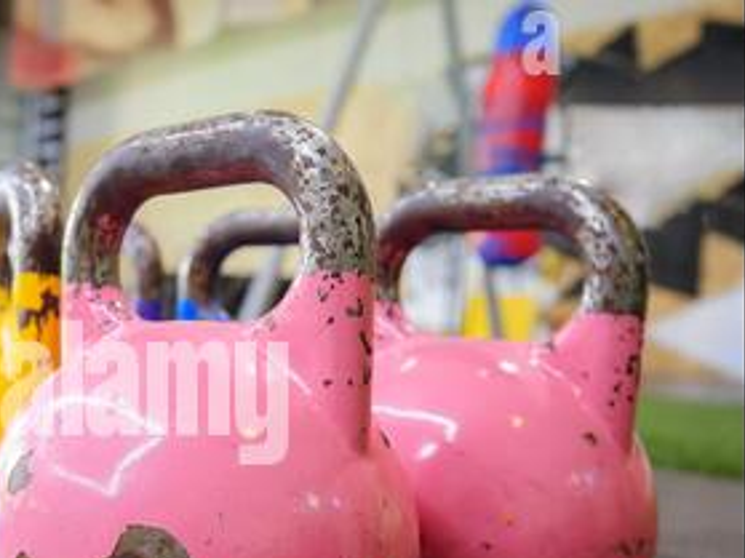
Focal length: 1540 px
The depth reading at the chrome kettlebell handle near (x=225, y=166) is 76.8 centimeters.
